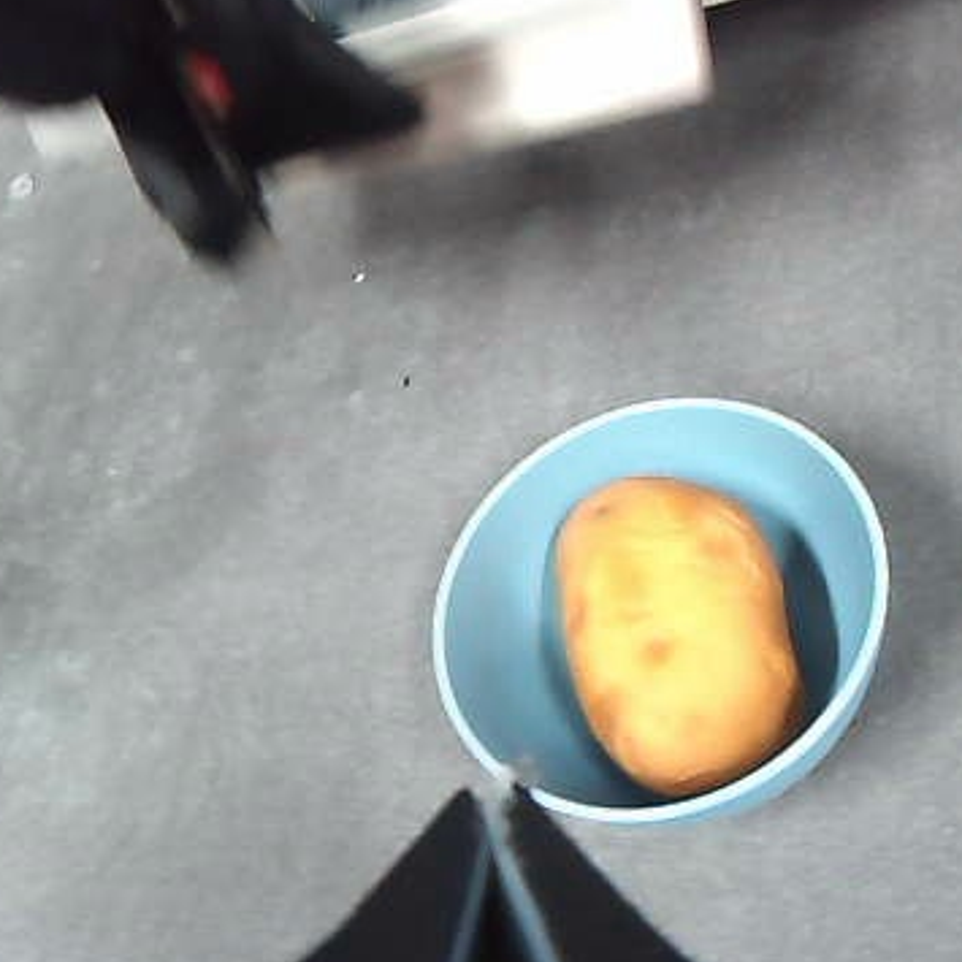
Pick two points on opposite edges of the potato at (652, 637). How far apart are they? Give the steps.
Actual size ~ 5.5 cm
Opposite edges: (570, 654), (783, 612)
Size in the image = sqrt((783 - 570)**2 + (654 - 612)**2) = 217 px
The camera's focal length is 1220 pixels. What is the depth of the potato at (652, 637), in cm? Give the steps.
Distance from the camera = focal length * actual size / size in the image = 1220 * 5.5 / 217 = 30.9 cm
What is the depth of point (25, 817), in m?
0.432
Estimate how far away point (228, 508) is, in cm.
46.3
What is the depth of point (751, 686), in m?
0.298
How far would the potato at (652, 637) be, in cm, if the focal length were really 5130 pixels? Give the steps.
Distance from the camera = focal length * actual size / size in the image = 5130 * 5.5 / 217 = 130.0 cm
